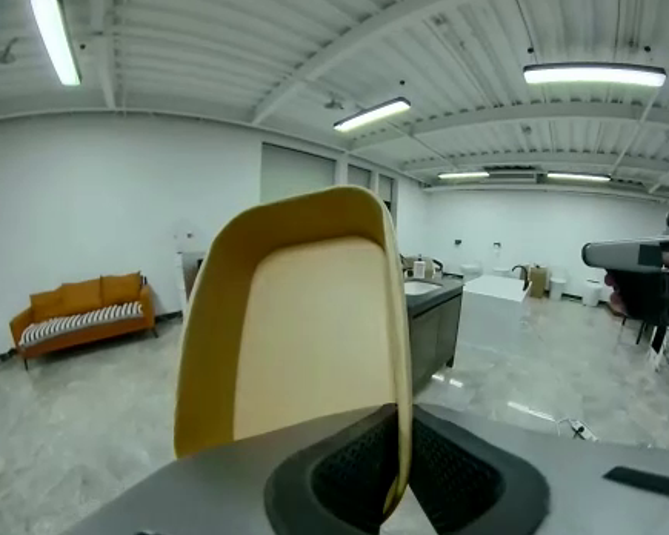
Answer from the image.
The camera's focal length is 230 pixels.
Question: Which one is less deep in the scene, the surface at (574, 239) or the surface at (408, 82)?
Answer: The surface at (408, 82).

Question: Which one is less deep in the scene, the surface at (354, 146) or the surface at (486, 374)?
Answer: The surface at (486, 374).

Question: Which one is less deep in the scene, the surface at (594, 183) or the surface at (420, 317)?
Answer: The surface at (420, 317).

